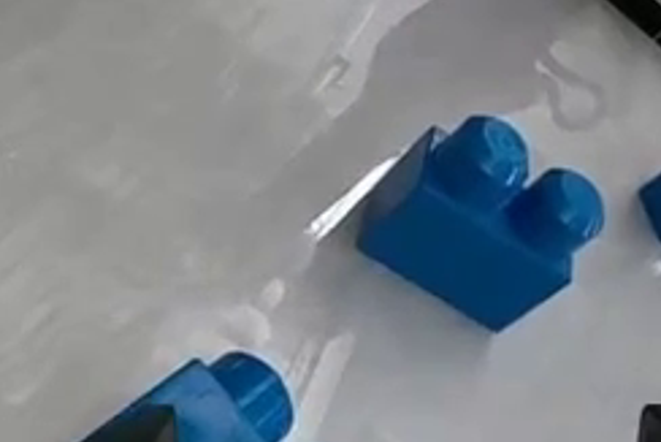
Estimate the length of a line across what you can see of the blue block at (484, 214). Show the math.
Physical span: about 5.9 cm
Endpoints: (436, 294), (525, 148)
Span in pixels = sqrt((525 - 436)^2 + (294 - 148)^2) = 171 px
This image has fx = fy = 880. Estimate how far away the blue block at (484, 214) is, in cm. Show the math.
Depth = focal length * physical span / span in pixels = 880 * 5.9 / 171 = 30.4 cm
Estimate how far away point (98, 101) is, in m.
0.275
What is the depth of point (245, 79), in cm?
31.6
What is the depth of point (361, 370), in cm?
27.8
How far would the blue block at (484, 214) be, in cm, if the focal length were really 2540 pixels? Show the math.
Depth = focal length * physical span / span in pixels = 2540 * 5.9 / 171 = 87.6 cm
